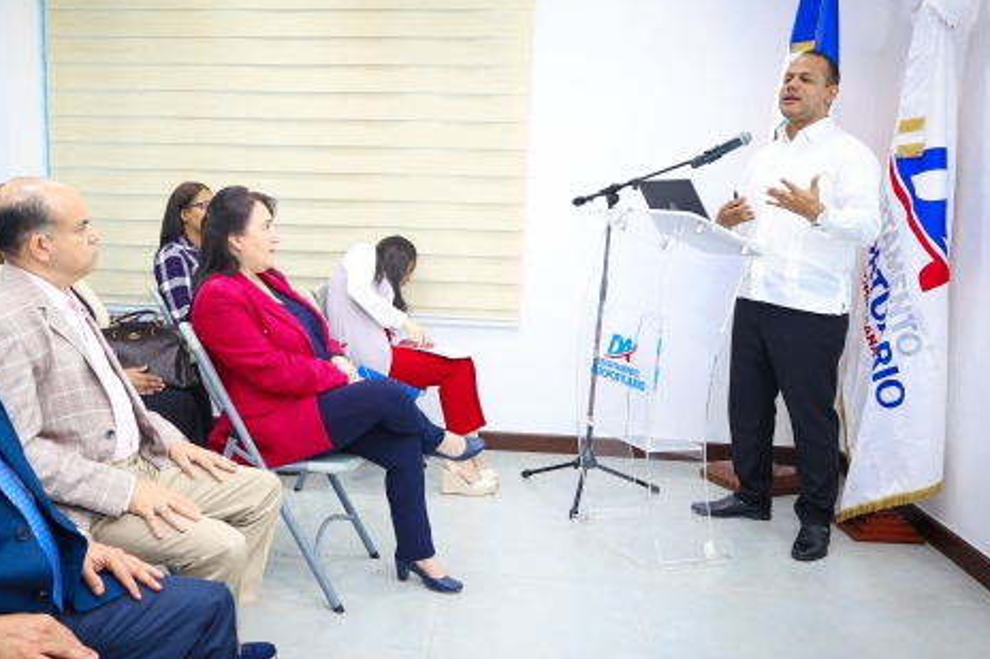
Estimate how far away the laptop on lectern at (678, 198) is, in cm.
315.4
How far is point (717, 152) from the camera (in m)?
3.084
